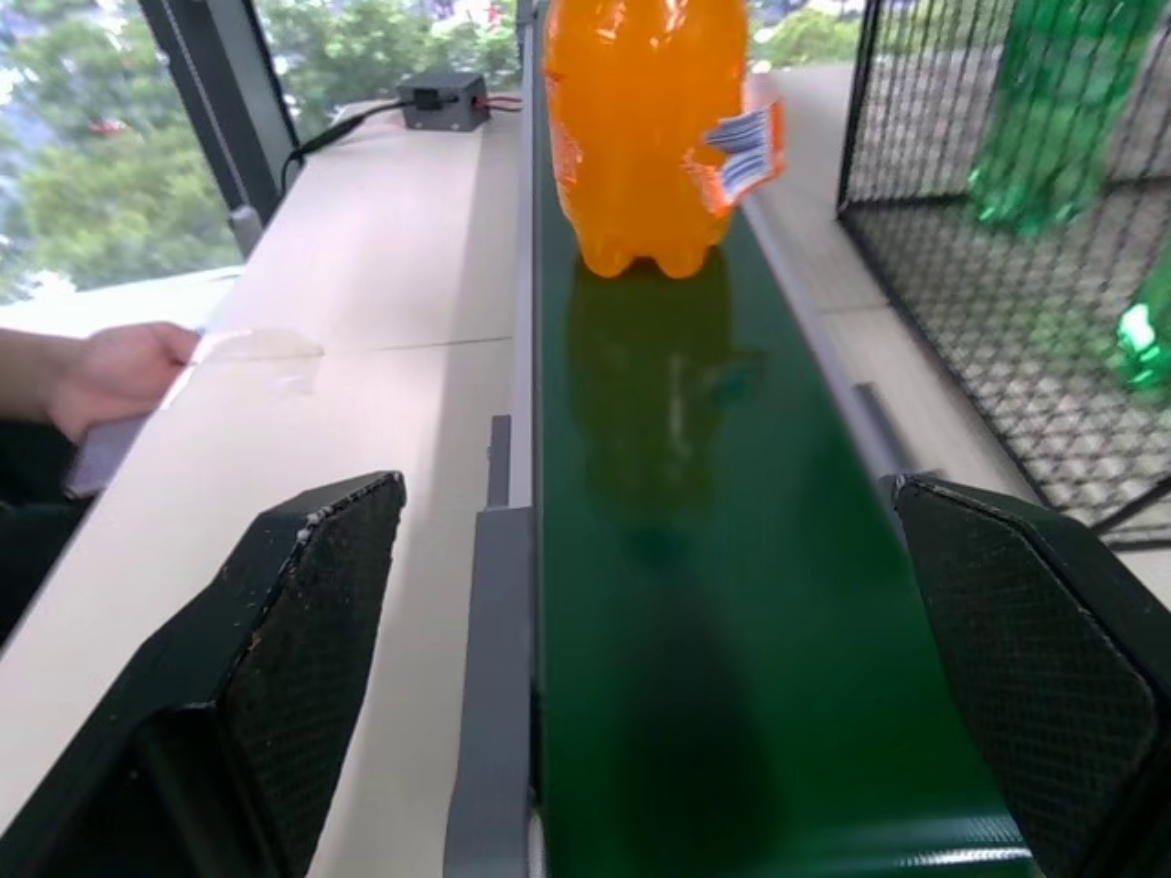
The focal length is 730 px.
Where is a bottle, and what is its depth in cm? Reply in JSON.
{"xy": [644, 77], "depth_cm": 19.8}
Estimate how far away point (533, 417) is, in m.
0.19
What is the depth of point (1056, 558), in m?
0.07
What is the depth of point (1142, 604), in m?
0.06
